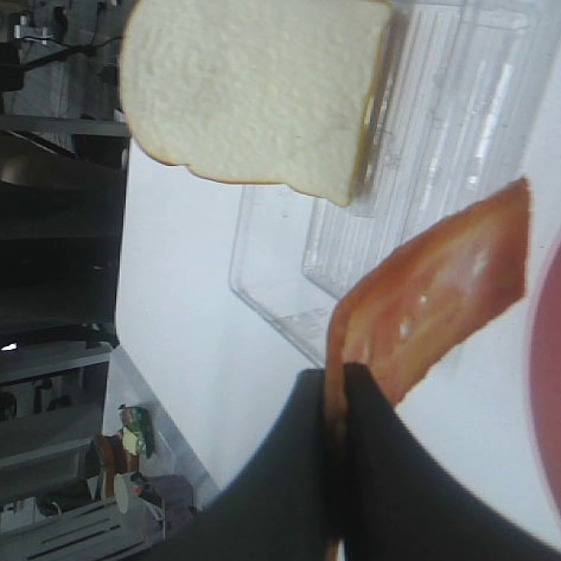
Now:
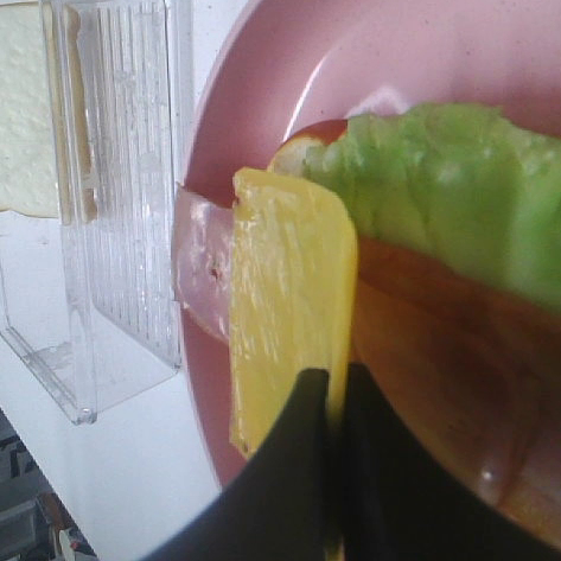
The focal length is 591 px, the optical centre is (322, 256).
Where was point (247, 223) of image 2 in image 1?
out of view
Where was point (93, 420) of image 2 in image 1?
hidden
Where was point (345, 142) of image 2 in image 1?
out of view
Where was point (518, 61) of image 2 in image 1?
out of view
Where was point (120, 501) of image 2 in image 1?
hidden
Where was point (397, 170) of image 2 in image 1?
out of view
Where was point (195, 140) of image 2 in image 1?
out of view
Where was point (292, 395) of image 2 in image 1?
on the gripper
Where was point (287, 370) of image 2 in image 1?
out of view
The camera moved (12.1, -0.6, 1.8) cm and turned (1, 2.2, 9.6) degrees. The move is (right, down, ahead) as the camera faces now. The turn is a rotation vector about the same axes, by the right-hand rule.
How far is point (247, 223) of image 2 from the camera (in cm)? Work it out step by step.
Match in image 1: out of view, so can't triangulate
Estimated depth ≈ 14.6 cm
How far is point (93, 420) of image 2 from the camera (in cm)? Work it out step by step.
Match in image 1: hidden, so can't triangulate
Estimated depth ≈ 25.5 cm
